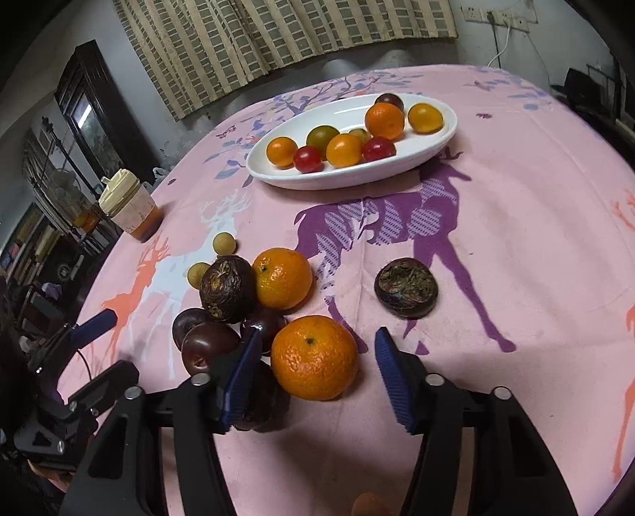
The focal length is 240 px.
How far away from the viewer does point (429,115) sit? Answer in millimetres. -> ~208 mm.
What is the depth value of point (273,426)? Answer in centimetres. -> ~11.6 cm.
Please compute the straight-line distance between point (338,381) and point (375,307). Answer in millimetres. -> ~55 mm.
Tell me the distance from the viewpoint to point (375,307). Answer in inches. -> ~5.6 in.
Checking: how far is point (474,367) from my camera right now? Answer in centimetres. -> ~9.9 cm.
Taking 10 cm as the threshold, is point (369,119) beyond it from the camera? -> Yes.
